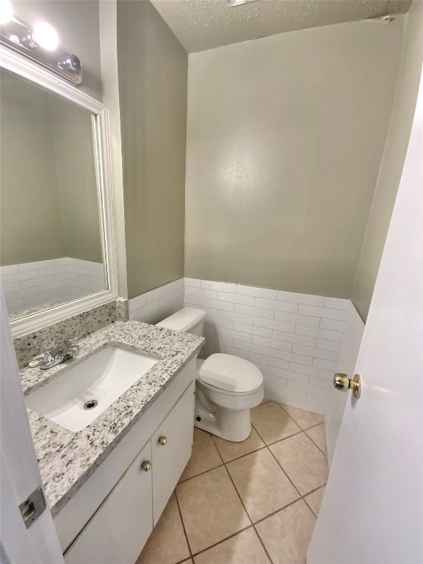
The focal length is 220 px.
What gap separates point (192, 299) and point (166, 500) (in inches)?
47.1

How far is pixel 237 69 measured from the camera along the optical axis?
1388 mm

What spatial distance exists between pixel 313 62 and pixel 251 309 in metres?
1.54

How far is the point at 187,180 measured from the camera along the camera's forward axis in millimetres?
1642

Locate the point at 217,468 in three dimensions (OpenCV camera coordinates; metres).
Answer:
(0.04, 1.09, 1.30)

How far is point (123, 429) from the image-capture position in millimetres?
622

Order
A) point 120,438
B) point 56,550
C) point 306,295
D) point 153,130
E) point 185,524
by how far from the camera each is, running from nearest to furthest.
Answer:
point 56,550 < point 120,438 < point 185,524 < point 153,130 < point 306,295

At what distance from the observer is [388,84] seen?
117 cm

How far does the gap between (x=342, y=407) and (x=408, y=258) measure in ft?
3.72

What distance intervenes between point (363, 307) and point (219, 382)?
903 mm

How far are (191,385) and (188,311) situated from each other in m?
0.64

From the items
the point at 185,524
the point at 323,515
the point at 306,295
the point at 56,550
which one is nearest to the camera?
the point at 56,550

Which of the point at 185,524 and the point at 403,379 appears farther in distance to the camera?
the point at 185,524

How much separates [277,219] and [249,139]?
0.55m

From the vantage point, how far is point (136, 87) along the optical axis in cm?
112

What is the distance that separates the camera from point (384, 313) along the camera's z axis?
512 mm

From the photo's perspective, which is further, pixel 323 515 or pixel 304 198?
pixel 304 198

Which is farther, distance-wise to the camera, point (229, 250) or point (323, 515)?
point (229, 250)

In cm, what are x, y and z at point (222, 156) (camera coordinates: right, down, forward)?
(7, -86, 152)

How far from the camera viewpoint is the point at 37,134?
98 cm

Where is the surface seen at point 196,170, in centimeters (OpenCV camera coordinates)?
(-11, -80, 161)

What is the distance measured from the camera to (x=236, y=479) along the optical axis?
1.25m

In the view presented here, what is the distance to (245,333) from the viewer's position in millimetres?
1753
